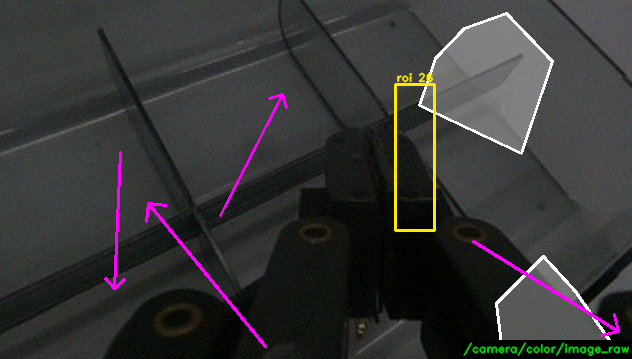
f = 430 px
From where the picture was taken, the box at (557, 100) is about 14cm away.
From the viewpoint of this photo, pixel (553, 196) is 15cm away.
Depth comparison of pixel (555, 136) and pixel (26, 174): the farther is pixel (555, 136).
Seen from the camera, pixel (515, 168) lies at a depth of 15cm.
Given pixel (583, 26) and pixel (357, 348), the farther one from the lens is pixel (583, 26).
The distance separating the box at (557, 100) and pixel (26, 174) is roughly 16cm.
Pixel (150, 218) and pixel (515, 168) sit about 12cm from each other.
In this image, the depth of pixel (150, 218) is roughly 12cm.
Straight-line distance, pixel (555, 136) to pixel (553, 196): 2cm.
